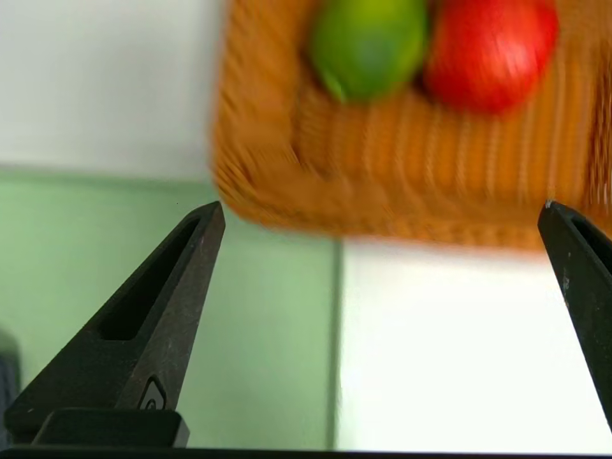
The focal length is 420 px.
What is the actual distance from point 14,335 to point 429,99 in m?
0.331

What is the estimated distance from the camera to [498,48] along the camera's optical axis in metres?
0.224

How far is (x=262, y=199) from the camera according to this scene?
8.39 inches

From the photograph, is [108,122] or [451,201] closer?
[451,201]

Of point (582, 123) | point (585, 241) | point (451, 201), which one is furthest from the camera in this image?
point (582, 123)

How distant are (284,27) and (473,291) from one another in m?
0.226

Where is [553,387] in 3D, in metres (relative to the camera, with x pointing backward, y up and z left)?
(-0.297, -0.121, -0.189)

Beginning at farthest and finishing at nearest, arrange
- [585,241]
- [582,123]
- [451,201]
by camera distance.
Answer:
[582,123], [451,201], [585,241]

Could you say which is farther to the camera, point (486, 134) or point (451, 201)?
point (486, 134)

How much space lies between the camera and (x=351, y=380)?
29.5 centimetres

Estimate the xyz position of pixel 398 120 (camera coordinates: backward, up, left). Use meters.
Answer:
(-0.301, 0.080, -0.069)

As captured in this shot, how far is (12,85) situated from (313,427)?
0.317 m

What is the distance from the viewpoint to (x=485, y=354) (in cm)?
29.7

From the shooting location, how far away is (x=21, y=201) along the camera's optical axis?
0.296m

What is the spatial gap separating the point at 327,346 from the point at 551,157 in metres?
0.220

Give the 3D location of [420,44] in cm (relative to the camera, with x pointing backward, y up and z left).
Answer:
(-24.1, 11.0, -6.8)

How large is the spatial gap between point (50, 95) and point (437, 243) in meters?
0.281

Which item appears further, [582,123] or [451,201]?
[582,123]

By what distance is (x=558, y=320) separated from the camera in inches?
11.78

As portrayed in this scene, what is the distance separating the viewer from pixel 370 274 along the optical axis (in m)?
0.299

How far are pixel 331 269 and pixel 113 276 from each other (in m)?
0.150

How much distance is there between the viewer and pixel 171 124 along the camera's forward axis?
302 millimetres

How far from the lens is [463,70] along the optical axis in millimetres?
236
